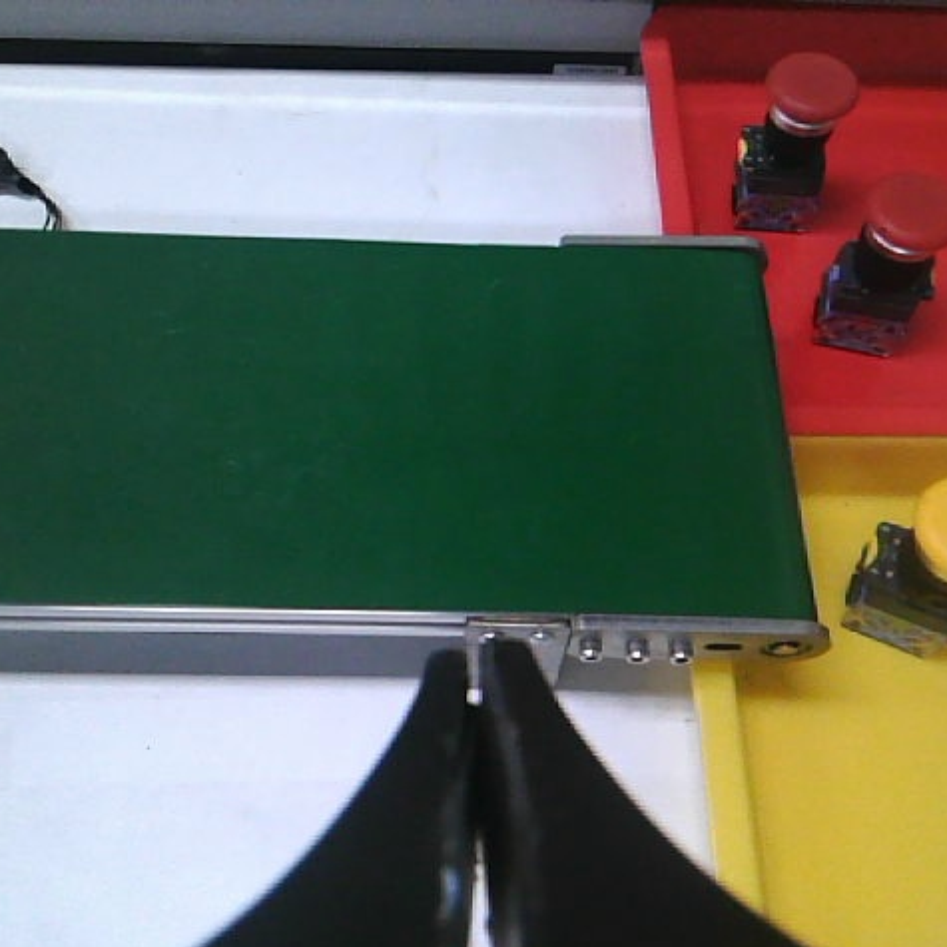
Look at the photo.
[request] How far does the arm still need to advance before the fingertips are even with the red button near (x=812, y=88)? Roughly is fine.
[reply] Still 33 cm.
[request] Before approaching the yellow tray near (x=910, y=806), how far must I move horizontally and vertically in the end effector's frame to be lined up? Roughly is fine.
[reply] You'd move 15 cm to the right and 16 cm down.
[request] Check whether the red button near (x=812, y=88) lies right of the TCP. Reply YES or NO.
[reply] YES
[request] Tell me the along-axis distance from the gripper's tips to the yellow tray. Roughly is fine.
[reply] Estimated 17 cm.
